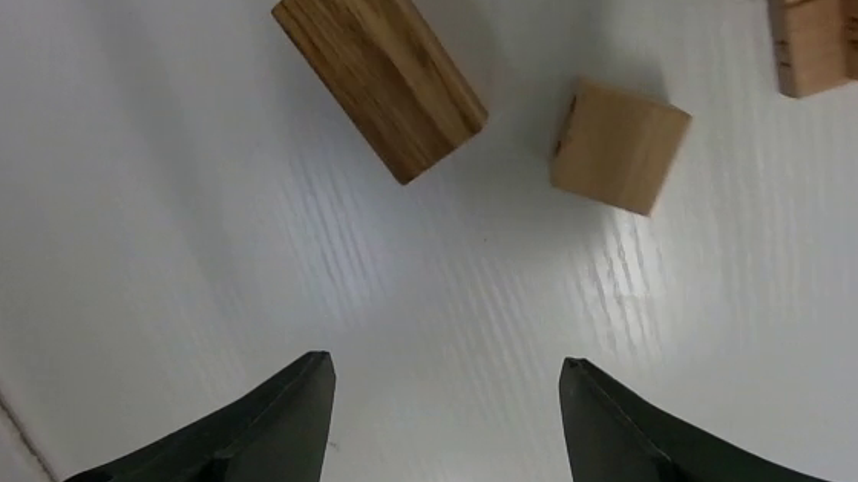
In the gripper's forward direction, the gap from the tips to the grained block at <347, 17> measures 77 millimetres.
To center on the grained block at <347, 17>, the arm must translate left.
